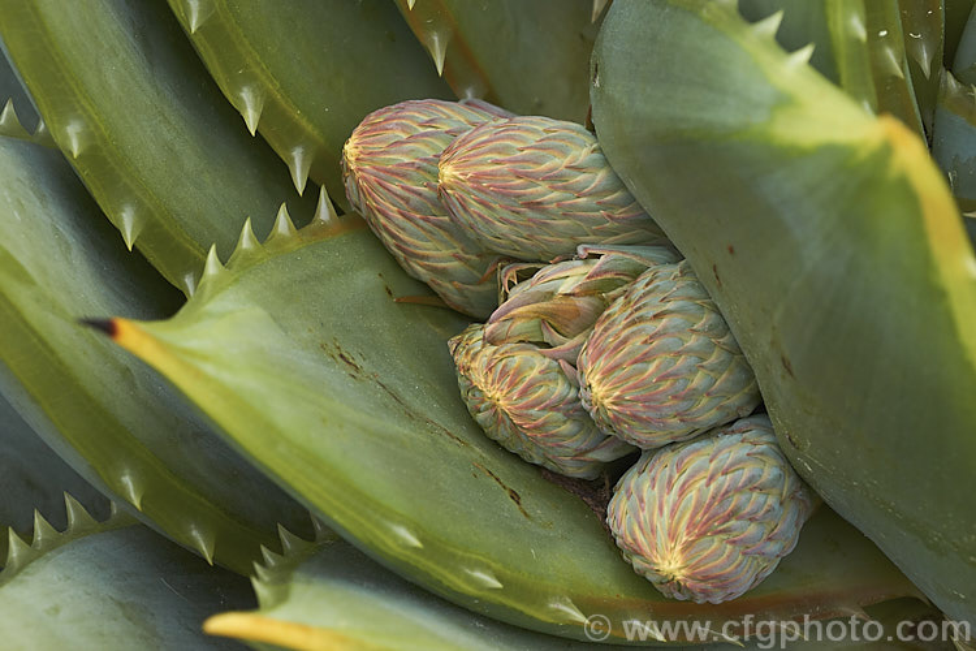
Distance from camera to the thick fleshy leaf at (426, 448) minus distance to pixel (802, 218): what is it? Roughly 9 cm.
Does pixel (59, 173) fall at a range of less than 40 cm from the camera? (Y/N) N.
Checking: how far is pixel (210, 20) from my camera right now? I'd say 51 cm.
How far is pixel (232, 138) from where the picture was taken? Roughly 57 cm.
